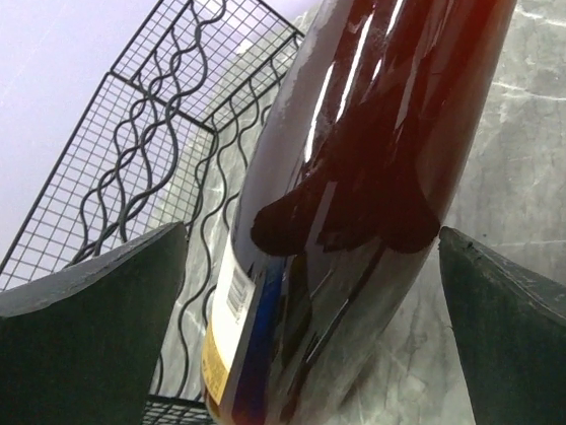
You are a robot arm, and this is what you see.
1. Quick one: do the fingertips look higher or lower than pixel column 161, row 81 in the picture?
lower
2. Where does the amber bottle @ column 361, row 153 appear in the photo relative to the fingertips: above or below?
above
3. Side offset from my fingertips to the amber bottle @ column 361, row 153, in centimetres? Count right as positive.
+1.5
